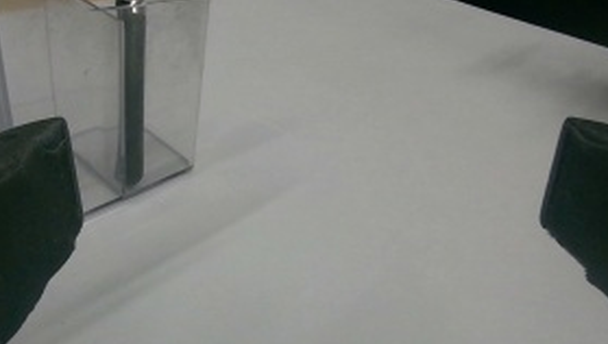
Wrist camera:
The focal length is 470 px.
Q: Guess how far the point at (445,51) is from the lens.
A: I'd estimate 46.8 cm.
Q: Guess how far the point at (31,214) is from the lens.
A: I'd estimate 6.8 cm.
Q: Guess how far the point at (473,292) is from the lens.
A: I'd estimate 20.1 cm.
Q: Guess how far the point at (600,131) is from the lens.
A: I'd estimate 7.8 cm.
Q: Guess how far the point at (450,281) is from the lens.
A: I'd estimate 20.3 cm.
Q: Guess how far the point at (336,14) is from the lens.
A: I'd estimate 50.8 cm.
